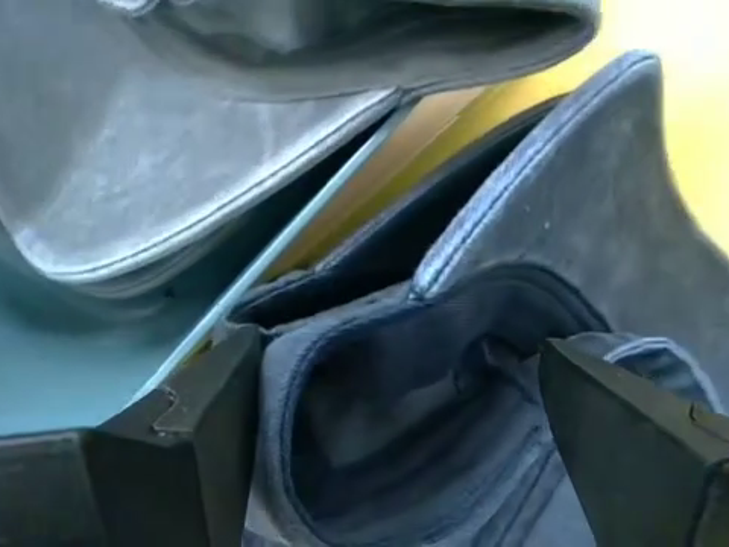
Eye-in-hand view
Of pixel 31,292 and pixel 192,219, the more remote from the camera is pixel 31,292.
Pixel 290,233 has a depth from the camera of 5 inches.
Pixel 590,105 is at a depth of 4 inches.
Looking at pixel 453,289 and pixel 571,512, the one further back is pixel 571,512.
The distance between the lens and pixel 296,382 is 3 inches.
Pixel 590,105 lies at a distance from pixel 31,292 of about 7 inches.
